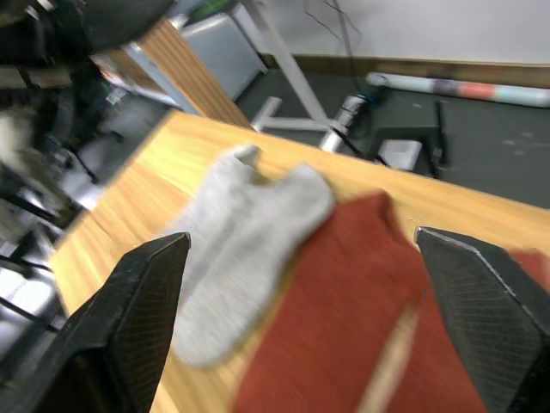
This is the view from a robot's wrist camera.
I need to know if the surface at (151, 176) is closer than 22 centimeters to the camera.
no
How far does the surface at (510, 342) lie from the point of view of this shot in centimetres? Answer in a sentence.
The depth is 6.3 centimeters.
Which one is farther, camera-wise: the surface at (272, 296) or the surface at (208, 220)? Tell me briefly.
Probably the surface at (208, 220).
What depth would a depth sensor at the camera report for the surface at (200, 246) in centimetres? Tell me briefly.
32.8 centimeters.
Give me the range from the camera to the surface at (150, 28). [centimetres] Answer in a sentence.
It's roughly 17.0 centimeters from the lens.
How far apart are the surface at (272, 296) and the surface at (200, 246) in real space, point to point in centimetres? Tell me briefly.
About 10.0 centimeters, straight-line.
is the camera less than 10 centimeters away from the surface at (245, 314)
no
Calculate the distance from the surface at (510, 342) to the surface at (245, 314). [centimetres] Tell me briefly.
roughly 21.6 centimeters
